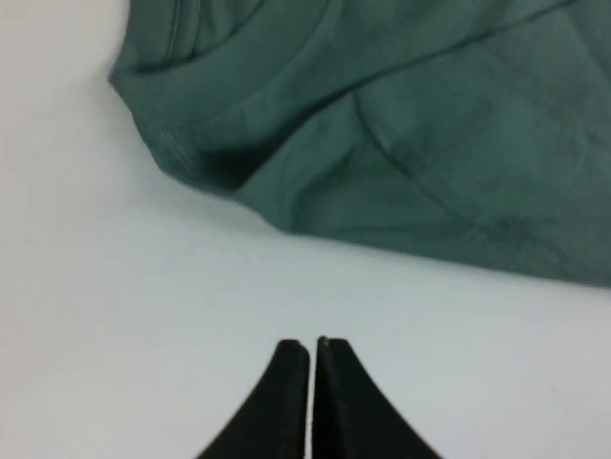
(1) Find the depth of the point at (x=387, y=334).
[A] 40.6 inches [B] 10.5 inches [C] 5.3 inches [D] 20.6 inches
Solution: [B]
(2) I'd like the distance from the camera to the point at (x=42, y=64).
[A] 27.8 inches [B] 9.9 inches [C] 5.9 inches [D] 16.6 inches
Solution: [B]
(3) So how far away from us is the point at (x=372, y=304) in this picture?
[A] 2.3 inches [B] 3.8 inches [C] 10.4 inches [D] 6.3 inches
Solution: [C]
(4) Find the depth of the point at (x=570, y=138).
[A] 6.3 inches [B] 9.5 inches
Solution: [B]
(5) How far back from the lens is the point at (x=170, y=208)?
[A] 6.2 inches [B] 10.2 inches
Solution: [B]
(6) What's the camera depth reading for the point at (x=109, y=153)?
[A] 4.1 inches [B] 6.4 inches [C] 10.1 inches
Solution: [C]
